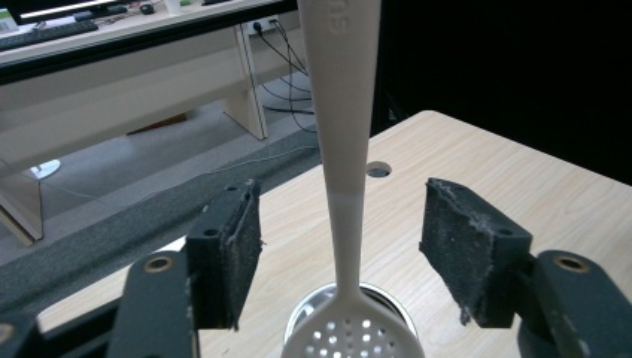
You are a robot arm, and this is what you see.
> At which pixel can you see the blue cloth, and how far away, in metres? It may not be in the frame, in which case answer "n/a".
n/a
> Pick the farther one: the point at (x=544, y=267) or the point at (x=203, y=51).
the point at (x=203, y=51)
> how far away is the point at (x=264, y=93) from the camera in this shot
approximately 2.097 m
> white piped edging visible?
no
